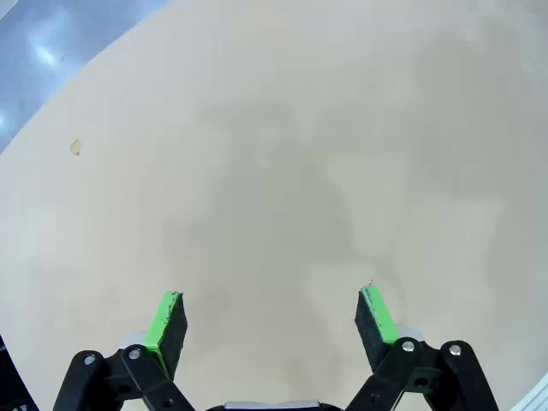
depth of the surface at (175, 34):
29.6 cm
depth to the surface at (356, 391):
23.3 cm
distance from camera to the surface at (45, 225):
28.4 cm
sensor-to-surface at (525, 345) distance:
21.6 cm
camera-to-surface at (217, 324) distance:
25.3 cm
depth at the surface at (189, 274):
26.0 cm
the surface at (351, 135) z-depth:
26.1 cm
